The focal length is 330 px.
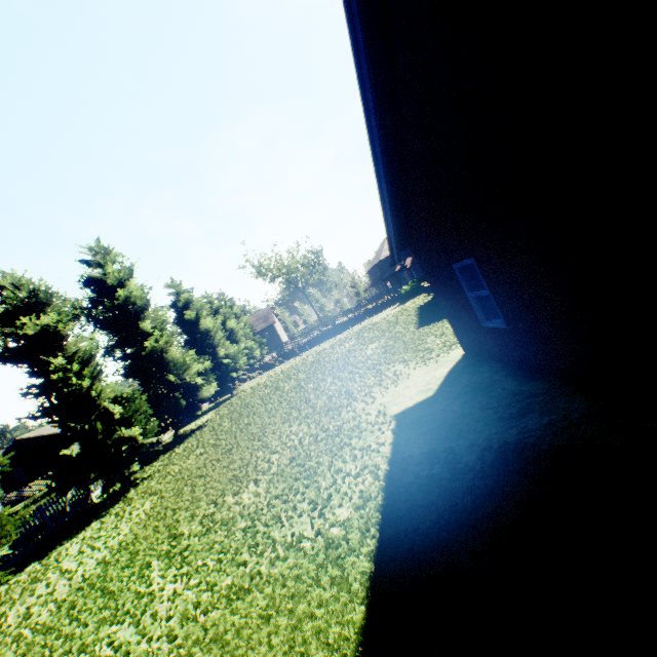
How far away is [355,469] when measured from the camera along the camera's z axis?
5863mm

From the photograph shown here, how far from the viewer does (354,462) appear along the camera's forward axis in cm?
638

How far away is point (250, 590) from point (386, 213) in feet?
26.1

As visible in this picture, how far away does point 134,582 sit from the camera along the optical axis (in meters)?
6.16

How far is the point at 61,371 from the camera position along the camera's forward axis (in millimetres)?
13359

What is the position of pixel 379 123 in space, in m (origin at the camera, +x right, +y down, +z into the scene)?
(1.00, -4.01, 6.43)

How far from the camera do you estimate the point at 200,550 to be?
612 cm

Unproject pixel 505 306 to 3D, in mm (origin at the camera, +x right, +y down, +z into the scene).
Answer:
(3375, -421, 6262)

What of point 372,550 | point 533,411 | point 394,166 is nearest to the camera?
point 372,550

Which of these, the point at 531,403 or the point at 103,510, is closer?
the point at 531,403

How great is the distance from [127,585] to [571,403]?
27.5 feet

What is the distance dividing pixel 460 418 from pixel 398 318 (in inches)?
706

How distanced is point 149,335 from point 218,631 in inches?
807

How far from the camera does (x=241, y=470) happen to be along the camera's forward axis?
9039 mm

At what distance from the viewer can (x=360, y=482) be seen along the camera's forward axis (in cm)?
554

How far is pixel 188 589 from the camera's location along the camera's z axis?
5.15 metres

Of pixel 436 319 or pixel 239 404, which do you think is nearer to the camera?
pixel 436 319

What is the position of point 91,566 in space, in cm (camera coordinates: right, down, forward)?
(-581, 584, 807)

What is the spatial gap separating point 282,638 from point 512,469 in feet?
10.5

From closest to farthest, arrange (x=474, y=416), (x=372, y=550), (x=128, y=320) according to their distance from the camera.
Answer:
1. (x=372, y=550)
2. (x=474, y=416)
3. (x=128, y=320)

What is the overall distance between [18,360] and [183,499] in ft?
32.9

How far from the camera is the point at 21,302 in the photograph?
1406cm

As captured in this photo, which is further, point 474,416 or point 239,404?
point 239,404
